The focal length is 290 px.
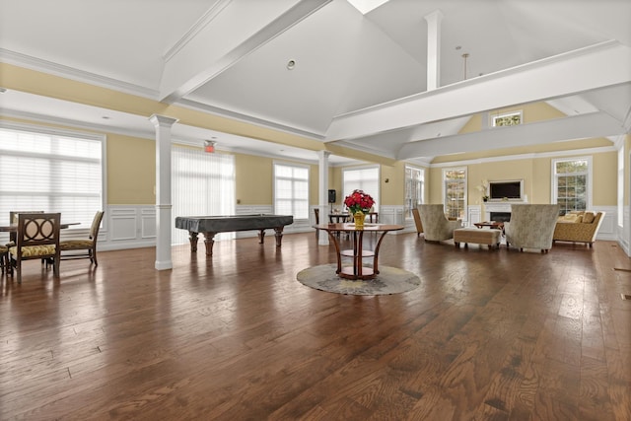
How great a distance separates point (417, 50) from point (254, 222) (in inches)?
182

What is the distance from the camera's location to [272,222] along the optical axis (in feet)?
20.5

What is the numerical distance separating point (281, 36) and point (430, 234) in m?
5.87

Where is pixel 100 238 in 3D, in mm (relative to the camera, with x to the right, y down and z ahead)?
(-4519, 579, 6133)

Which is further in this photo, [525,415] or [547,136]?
[547,136]

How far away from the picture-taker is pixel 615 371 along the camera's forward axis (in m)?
1.73

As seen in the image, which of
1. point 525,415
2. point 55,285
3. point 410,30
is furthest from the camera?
point 410,30

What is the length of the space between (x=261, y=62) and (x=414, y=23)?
8.42 ft

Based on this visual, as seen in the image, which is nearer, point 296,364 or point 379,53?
point 296,364

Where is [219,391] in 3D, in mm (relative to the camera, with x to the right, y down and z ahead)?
(-506, 956, 1540)

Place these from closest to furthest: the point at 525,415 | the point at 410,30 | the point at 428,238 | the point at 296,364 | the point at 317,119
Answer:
1. the point at 525,415
2. the point at 296,364
3. the point at 410,30
4. the point at 317,119
5. the point at 428,238

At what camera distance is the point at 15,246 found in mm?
3873

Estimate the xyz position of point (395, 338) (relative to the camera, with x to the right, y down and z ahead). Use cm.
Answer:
(59, 95, 216)

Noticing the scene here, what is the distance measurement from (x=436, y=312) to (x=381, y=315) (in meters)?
0.54

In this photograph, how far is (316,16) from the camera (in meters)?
4.37

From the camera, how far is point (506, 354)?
1934 mm

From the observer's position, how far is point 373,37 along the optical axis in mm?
5184

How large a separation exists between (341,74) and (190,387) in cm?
562

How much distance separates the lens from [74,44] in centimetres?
345

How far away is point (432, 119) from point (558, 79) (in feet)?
5.42

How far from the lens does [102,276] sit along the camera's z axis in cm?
403

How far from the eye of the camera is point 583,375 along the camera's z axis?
168 cm

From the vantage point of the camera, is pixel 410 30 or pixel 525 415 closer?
pixel 525 415
